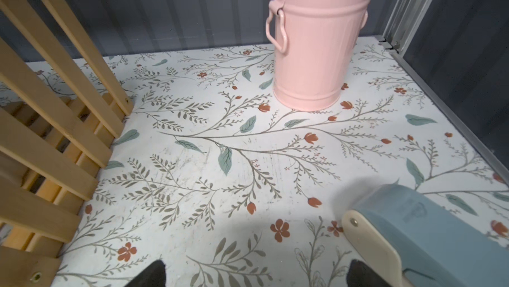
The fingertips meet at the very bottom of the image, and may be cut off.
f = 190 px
To aim the arm at the blue-and-cream stapler at <452, 255>, jog it 10.3 cm right and 0.2 cm up.
Looking through the camera, the blue-and-cream stapler at <452, 255> is about 10.2 cm away.
